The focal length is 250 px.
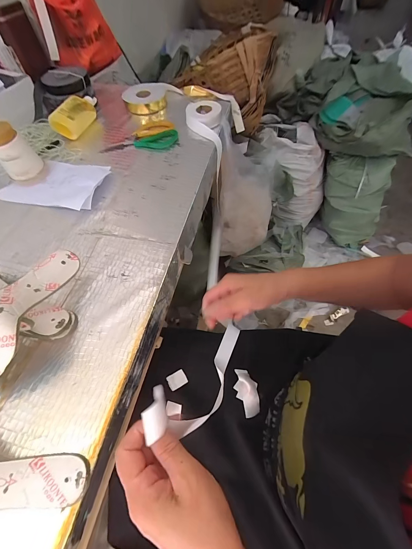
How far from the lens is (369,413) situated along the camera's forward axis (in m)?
0.235

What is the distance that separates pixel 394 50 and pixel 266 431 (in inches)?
70.00

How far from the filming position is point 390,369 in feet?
0.767

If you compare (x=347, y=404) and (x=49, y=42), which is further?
(x=49, y=42)

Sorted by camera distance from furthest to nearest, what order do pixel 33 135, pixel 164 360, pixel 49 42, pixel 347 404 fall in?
1. pixel 49 42
2. pixel 33 135
3. pixel 164 360
4. pixel 347 404

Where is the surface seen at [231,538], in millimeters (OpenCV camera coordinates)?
(19, 197, 190)

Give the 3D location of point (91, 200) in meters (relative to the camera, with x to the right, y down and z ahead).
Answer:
(-0.231, -0.149, 0.511)

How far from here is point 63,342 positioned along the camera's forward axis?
37.1 cm

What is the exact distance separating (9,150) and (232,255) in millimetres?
713

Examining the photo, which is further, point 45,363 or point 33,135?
point 33,135

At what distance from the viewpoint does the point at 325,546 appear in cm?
22.5

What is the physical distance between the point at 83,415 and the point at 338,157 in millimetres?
1228

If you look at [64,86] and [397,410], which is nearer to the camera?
[397,410]

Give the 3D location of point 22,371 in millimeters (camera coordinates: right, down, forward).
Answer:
(-253, 133, 349)

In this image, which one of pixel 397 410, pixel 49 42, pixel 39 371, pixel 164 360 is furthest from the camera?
pixel 49 42

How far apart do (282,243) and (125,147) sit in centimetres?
66.7

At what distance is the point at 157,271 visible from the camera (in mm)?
423

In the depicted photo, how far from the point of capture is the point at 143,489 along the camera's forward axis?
0.661 ft

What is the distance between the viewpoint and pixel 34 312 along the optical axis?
37.0 centimetres

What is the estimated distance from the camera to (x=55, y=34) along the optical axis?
683 millimetres

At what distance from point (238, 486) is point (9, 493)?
302mm

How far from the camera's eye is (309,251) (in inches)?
50.18

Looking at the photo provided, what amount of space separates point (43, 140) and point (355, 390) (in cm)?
78.9
